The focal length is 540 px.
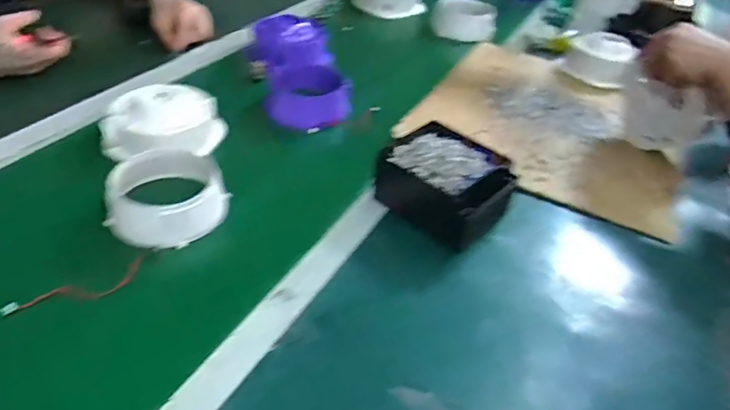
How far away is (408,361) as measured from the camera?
0.507 meters

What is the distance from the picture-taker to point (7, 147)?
2.163 ft

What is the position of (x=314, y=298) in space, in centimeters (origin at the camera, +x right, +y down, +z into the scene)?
(-5.0, 9.4, 54.1)

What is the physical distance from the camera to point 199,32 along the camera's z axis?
948mm

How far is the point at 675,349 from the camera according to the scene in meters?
0.536

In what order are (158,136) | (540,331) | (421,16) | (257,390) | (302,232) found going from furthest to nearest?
1. (421,16)
2. (302,232)
3. (158,136)
4. (540,331)
5. (257,390)

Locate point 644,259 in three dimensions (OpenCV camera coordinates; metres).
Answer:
(0.325, 0.063, 0.626)

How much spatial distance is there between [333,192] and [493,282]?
0.366 meters

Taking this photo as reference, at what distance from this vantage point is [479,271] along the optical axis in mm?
588

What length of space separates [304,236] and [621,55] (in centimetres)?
67.8

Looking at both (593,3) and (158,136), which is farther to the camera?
(593,3)

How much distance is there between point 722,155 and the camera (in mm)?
730

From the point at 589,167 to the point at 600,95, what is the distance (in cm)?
24.3

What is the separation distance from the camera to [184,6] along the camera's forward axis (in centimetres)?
94.5

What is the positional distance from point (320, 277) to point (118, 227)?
234mm

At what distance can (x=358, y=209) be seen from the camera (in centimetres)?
65.9

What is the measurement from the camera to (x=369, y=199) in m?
0.669

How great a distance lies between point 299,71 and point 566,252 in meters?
0.465

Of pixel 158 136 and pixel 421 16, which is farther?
pixel 421 16

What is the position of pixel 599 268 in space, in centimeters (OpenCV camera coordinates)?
(26.4, 7.1, 60.6)

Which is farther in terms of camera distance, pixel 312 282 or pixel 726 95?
pixel 726 95

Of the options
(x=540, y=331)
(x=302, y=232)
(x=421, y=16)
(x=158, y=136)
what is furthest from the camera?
(x=421, y=16)

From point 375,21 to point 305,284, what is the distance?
85.3cm
